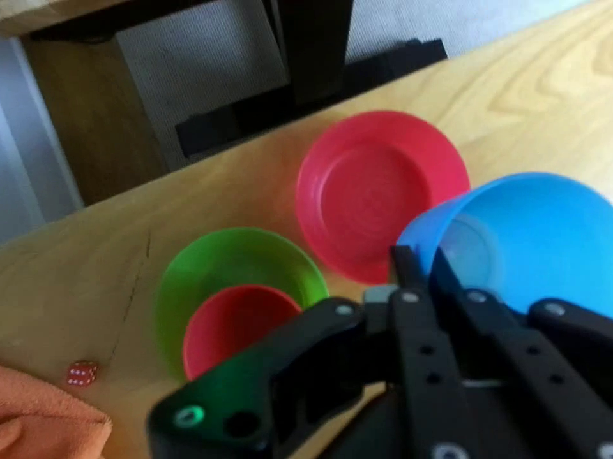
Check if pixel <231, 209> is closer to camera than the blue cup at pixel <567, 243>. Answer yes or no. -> No
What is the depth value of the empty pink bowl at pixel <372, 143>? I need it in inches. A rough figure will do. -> 14 inches
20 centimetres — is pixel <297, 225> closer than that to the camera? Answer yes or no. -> No
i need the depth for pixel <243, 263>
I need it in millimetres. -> 355 millimetres
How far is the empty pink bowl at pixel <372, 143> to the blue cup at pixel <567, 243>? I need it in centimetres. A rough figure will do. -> 20 centimetres
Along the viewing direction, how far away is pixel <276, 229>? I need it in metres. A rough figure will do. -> 0.36 metres
